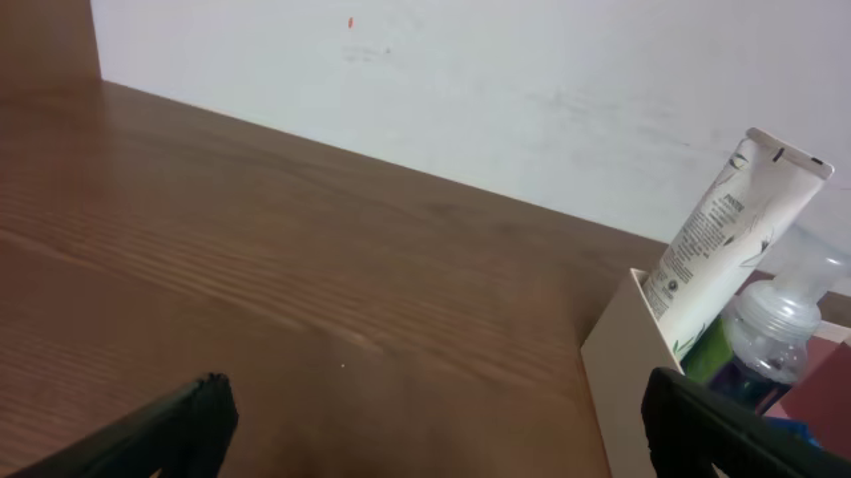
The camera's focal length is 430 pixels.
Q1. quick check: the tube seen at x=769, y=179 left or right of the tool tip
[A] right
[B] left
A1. [A]

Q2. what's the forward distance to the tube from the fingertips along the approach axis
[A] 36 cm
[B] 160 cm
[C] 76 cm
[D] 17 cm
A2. [D]

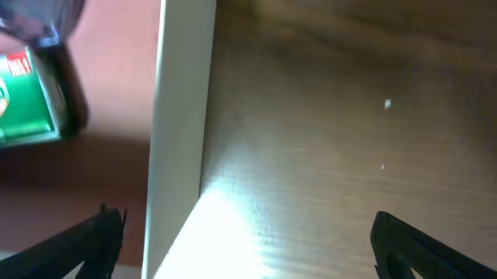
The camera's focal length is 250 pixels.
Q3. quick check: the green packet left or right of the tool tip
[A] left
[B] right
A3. [A]

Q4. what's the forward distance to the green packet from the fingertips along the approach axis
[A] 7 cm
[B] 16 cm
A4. [A]

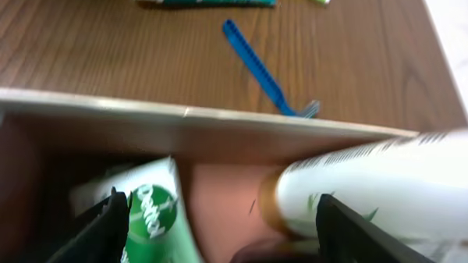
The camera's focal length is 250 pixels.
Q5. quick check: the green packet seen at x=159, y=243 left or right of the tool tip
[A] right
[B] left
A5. [B]

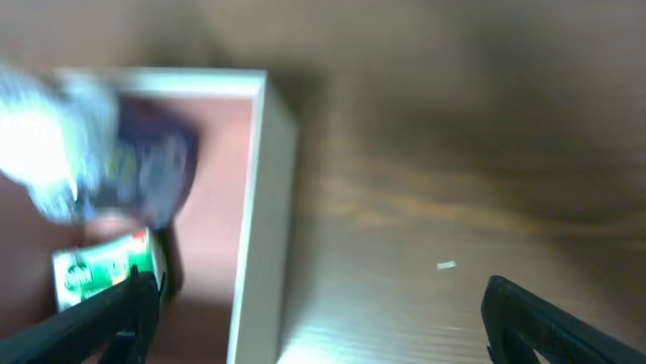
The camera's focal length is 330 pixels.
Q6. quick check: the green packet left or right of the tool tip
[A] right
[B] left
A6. [B]

